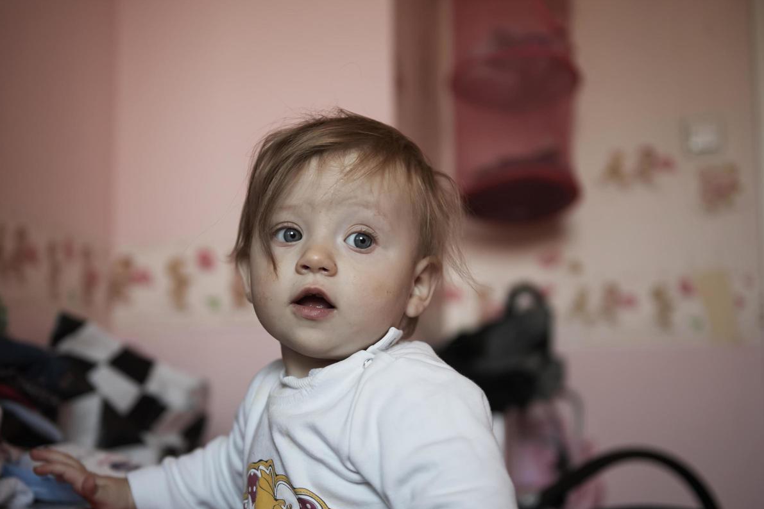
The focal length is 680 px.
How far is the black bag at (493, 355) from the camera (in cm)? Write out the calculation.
Edge pixels: (451, 367), (542, 292)
Actual size ≈ 28.2 cm
Size in pixels = √((542 − 451)² + (367 − 292)²) = 118 px
Distance = focal length × actual size ÷ size in pixels = 680 × 28.2 ÷ 118 = 162.5 cm
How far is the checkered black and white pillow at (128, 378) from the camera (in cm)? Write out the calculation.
Edge pixels: (58, 415), (208, 415)
Actual size ≈ 27.9 cm
Size in pixels = 208 − 58 = 150 px
Distance = focal length × actual size ÷ size in pixels = 680 × 27.9 ÷ 150 = 126.5 cm
